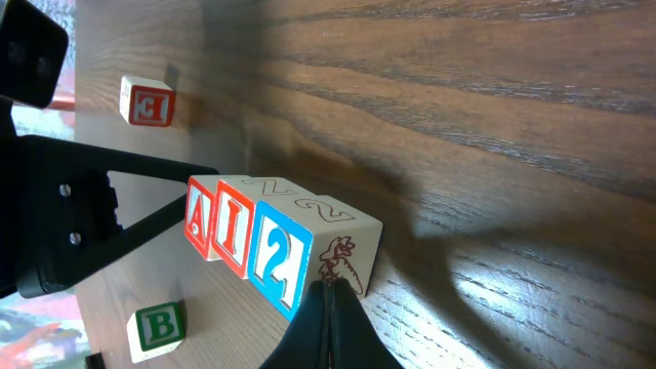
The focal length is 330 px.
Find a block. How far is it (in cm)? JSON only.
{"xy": [156, 324], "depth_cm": 23.8}
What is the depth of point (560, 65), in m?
0.072
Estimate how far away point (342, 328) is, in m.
0.067
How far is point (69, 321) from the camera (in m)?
1.028
